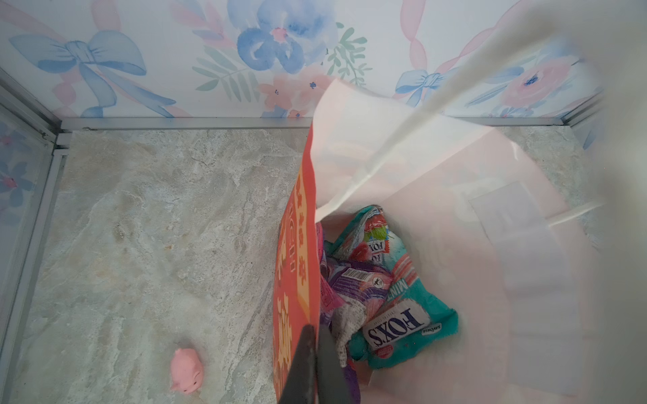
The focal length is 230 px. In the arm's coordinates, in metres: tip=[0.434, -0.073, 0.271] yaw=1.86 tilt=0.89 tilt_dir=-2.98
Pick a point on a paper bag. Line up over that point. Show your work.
Paper bag: at (297, 244)
Where the gripper would land: (288, 320)
Offset right in the picture ≈ -0.009 m (measured parallel to the ground, though from here the point appears right of the landing spot)
Offset up in the picture ≈ 0.037 m
Picture right, in the arm's axes = (cos(yaw), sin(yaw)) = (cos(1.86), sin(1.86)) = (-0.285, 0.958)
Picture up, in the arm's axes = (-sin(yaw), cos(yaw)) = (-0.958, -0.285)
Move = offset right · picture right + offset up · picture up = -0.009 · (-0.285, 0.958) + 0.037 · (-0.958, -0.285) = (-0.033, -0.019) m
New position = tip + move = (0.434, -0.073) + (-0.033, -0.019) = (0.401, -0.092) m
Distance to move = √((-0.033)² + (-0.019)²) = 0.038 m
Lined up already (within 0.02 m)? 0.038 ≥ 0.02, so no
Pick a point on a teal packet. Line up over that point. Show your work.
Teal packet: at (395, 297)
Where the gripper would land: (288, 320)
Offset right in the picture ≈ 0.101 m
Offset up in the picture ≈ 0.021 m
Picture right, in the arm's axes = (cos(yaw), sin(yaw)) = (cos(1.86), sin(1.86)) = (-0.285, 0.958)
Picture up, in the arm's axes = (-sin(yaw), cos(yaw)) = (-0.958, -0.285)
Move = offset right · picture right + offset up · picture up = 0.101 · (-0.285, 0.958) + 0.021 · (-0.958, -0.285) = (-0.049, 0.091) m
New position = tip + move = (0.434, -0.073) + (-0.049, 0.091) = (0.385, 0.018) m
Distance to move = √((-0.049)² + 0.091²) = 0.103 m
Lined up already (within 0.02 m)? 0.103 ≥ 0.02, so no
